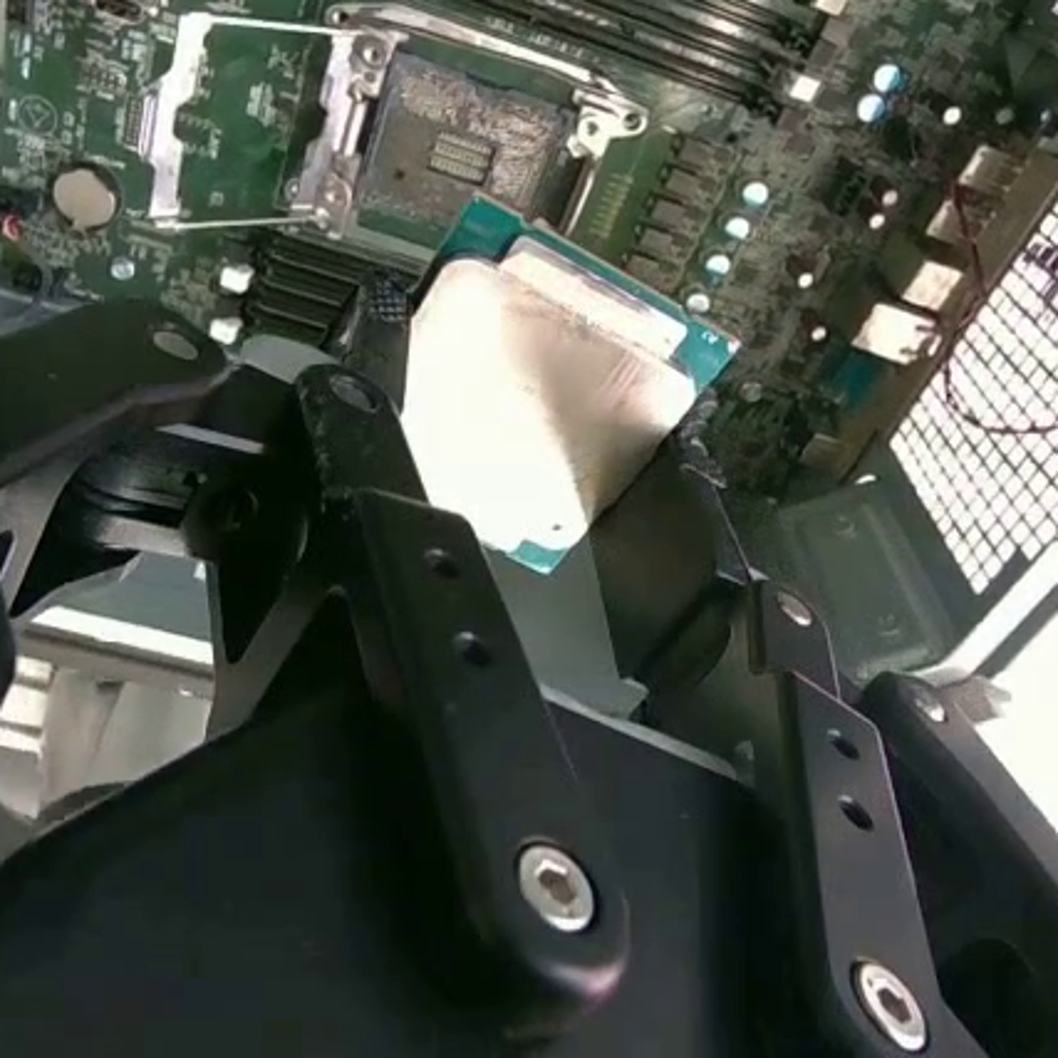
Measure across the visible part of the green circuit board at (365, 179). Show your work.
Real span ≈ 30.5 cm
Edges: (3, 179), (950, 179)
Span in pixels = 950 − 3 = 947 px
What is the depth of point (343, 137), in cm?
30.4
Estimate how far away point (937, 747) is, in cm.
10.3
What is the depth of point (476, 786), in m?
0.065
